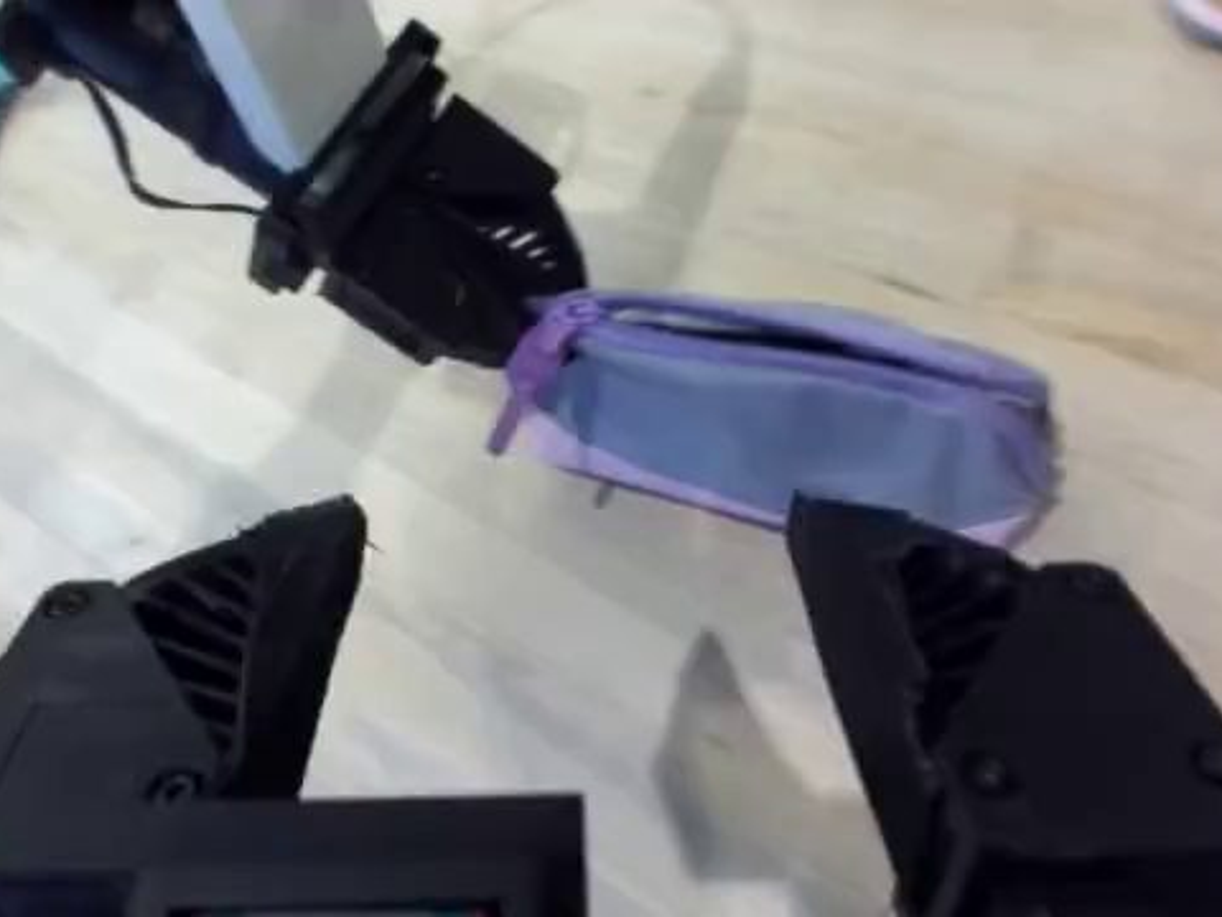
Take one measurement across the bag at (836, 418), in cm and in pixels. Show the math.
Physical span: about 20.6 cm
Edges: (509, 393), (1052, 436)
Apparent span = sqrt((1052 - 509)^2 + (436 - 393)^2) = 545 px
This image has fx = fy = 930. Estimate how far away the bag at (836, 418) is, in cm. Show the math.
Distance = focal length * physical span / apparent span = 930 * 20.6 / 545 = 35.2 cm
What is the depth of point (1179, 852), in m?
0.086
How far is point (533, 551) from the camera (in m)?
0.444
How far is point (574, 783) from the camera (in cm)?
40.7
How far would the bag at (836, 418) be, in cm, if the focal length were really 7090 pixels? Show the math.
Distance = focal length * physical span / apparent span = 7090 * 20.6 / 545 = 268.0 cm
